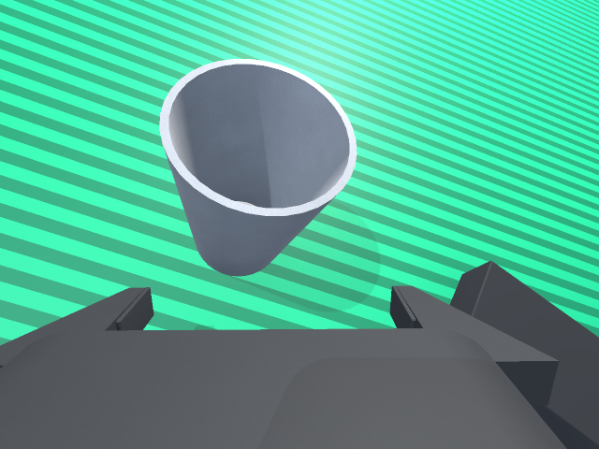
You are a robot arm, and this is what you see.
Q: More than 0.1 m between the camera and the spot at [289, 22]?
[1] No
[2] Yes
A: 2
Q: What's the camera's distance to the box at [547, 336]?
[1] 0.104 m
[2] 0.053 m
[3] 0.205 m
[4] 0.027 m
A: 3
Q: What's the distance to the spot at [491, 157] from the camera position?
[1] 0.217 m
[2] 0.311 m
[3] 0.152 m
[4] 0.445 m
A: 2
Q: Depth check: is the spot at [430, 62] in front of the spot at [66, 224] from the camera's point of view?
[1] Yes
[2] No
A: 2
